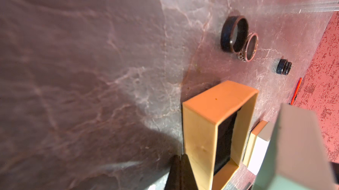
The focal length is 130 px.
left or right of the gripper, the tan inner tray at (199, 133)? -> Right.
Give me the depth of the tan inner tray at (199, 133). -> 7.6 cm.
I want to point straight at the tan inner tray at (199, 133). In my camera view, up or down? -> Up.
